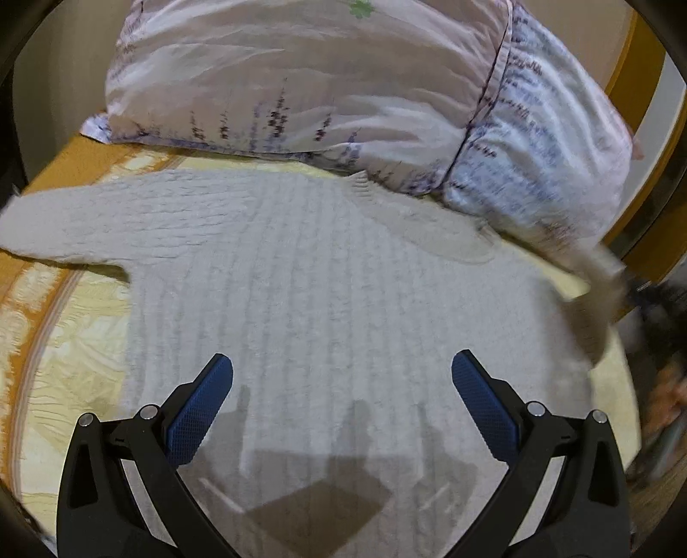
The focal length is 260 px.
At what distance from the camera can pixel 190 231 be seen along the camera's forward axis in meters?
0.18

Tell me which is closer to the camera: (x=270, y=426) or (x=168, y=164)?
(x=270, y=426)

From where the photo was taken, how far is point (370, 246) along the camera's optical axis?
0.24 meters

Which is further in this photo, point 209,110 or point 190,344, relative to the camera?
point 209,110

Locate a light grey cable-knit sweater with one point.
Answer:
[326,291]

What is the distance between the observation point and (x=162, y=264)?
0.15 m

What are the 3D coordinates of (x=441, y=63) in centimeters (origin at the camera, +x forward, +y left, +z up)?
(20.8, -11.1, 24.1)

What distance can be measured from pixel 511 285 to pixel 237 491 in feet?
1.08

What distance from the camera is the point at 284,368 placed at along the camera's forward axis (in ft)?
0.48

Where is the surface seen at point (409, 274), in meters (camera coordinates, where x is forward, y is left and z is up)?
(0.231, -0.060, 0.004)

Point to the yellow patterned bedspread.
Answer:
(56, 344)

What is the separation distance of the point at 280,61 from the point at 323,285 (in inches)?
8.79

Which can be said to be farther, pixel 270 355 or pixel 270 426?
pixel 270 355

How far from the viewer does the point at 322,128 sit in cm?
26.2

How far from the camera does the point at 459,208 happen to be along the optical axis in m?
0.33

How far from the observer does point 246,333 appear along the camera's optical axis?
0.498ft

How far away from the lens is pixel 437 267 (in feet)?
0.82

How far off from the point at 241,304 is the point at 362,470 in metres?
0.13

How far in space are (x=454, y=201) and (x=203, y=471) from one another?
377mm
